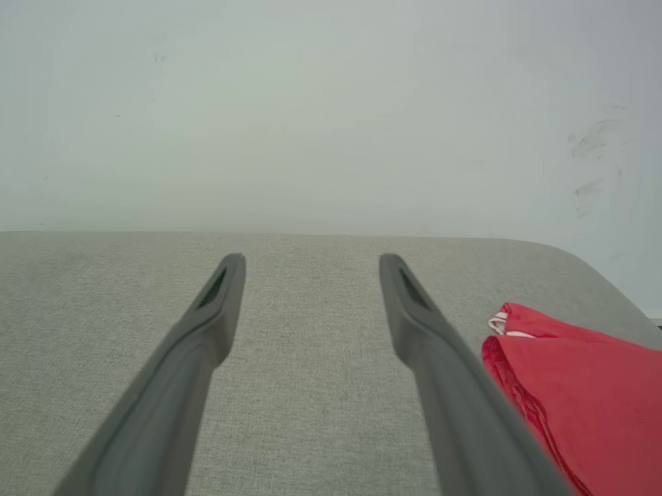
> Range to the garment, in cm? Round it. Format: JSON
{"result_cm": 24}
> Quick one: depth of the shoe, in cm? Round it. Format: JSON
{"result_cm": null}
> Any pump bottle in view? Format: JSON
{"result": false}
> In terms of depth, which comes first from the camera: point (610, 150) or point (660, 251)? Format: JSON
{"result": "point (610, 150)"}
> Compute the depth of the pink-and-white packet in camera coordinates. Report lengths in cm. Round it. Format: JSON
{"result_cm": null}
